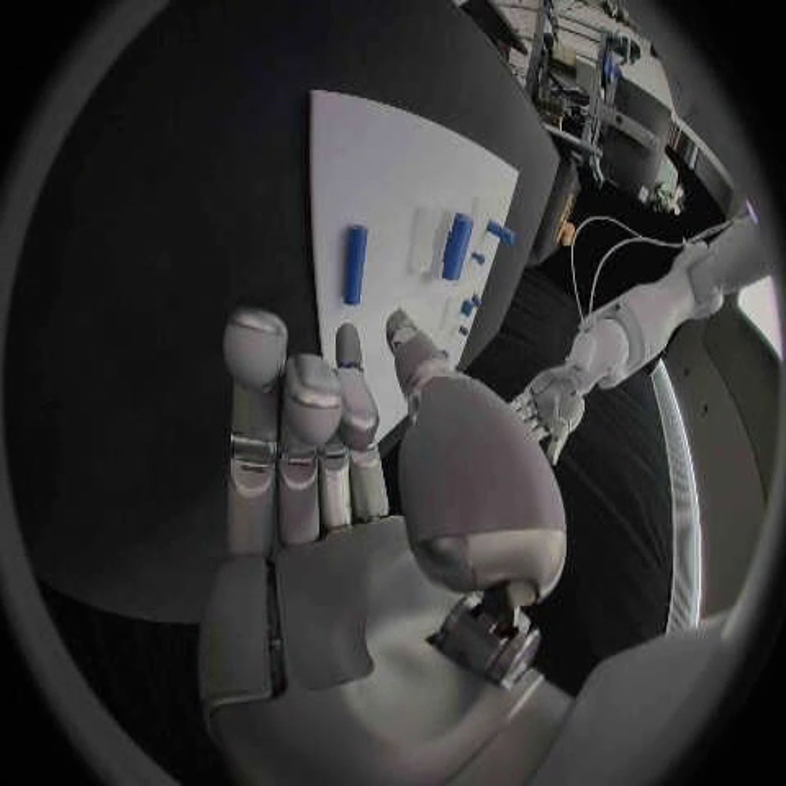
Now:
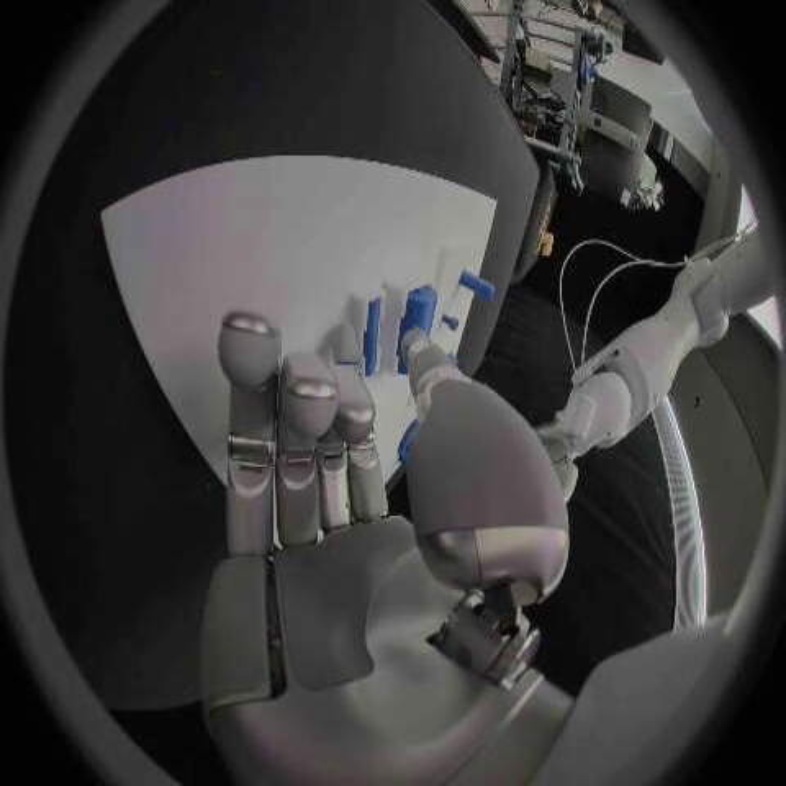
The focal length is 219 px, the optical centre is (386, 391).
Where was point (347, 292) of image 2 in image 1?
[418, 198]
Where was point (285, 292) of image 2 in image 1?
[387, 180]
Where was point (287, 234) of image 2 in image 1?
[394, 147]
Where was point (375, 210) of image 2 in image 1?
[439, 151]
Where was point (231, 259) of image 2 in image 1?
[367, 146]
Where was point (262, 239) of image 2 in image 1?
[383, 144]
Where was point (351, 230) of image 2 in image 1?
[425, 158]
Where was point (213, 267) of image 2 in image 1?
[357, 146]
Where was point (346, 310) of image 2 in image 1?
[415, 210]
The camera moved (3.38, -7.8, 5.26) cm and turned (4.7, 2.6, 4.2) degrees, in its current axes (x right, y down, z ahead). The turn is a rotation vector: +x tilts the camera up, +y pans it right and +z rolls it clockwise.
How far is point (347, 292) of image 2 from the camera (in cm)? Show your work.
Same point in image 1: (418, 198)
Lens distortion: too large to triangulate
Depth: about 12.5 cm
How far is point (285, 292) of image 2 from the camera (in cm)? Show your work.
Same point in image 1: (387, 180)
Lens distortion: too large to triangulate
Depth: about 9.4 cm
